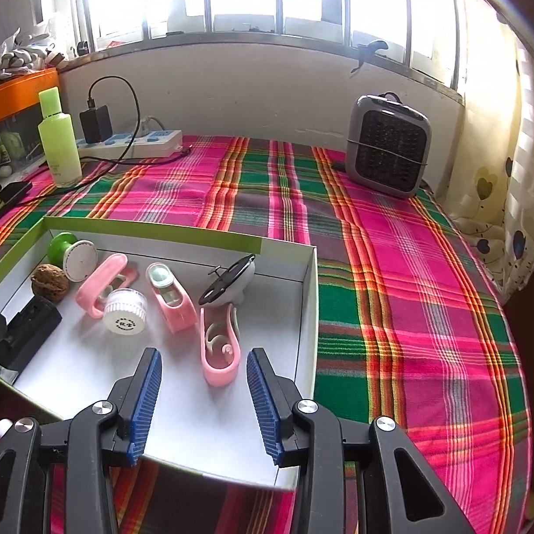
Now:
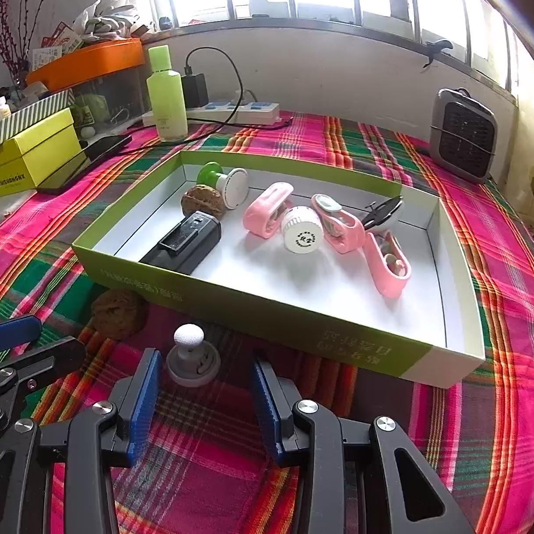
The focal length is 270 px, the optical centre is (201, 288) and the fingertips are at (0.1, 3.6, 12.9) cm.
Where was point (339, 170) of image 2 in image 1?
[192, 227]
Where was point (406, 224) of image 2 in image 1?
[275, 279]
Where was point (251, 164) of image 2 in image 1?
[105, 228]
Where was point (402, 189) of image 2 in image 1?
[264, 241]
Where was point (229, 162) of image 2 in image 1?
[86, 227]
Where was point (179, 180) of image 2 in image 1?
[45, 246]
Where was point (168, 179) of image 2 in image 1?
[33, 248]
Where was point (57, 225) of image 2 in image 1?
out of view
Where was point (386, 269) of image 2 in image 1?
[204, 360]
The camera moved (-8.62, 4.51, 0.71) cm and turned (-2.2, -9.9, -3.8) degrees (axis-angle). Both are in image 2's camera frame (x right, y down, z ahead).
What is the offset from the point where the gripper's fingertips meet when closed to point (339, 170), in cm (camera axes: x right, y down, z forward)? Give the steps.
Same point in image 1: (192, 227)
Lens distortion: too large to triangulate
Depth ≈ 18.1 cm
Right of the camera ≈ 11.0 cm
Down from the camera ≈ -9.4 cm
Offset = (right, down, depth) − fingertips = (11.0, -9.4, 18.1) − (0.1, 3.6, 12.9) = (10.9, -13.0, 5.2) cm
Between the fingers? no
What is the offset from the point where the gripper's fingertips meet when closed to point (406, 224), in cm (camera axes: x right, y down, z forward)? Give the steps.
Same point in image 1: (275, 279)
Lens distortion: too large to triangulate
Depth ≈ 17.7 cm
Right of the camera ≈ 17.6 cm
Down from the camera ≈ -5.5 cm
Offset = (right, down, depth) − fingertips = (17.6, -5.5, 17.7) − (0.1, 3.6, 12.9) = (17.5, -9.1, 4.8) cm
Between the fingers? no
